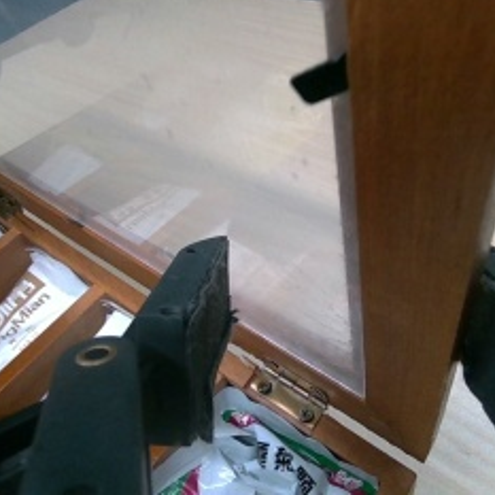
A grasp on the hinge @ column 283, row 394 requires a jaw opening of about 1.1 cm.
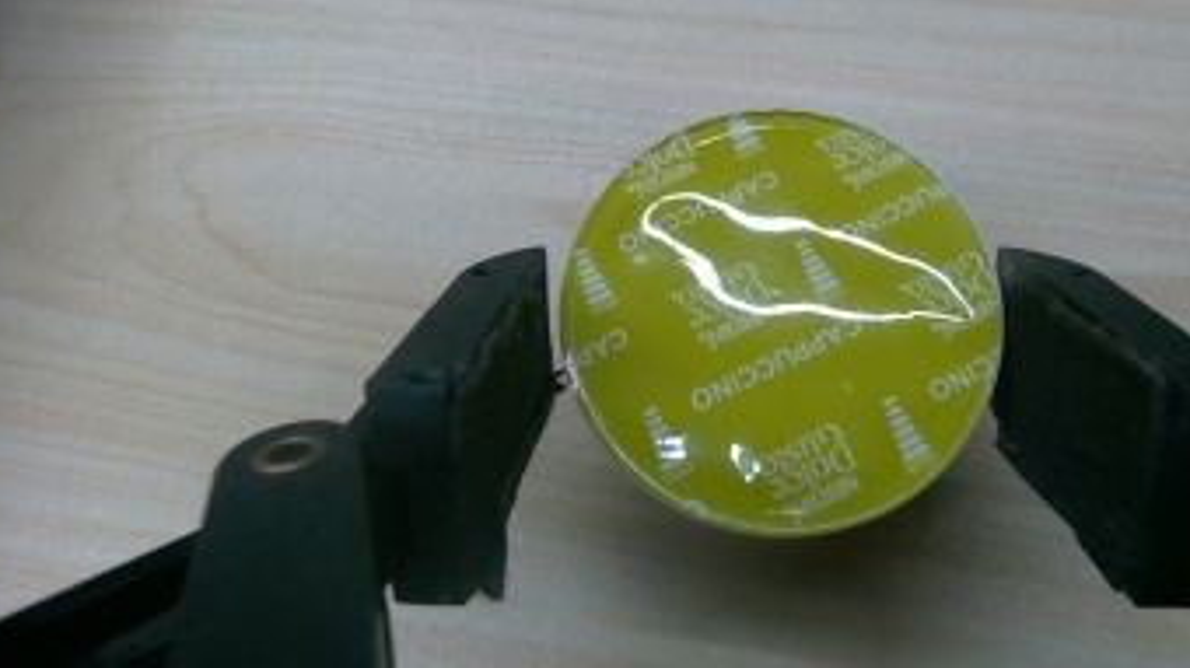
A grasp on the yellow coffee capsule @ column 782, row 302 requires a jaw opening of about 4.6 cm.
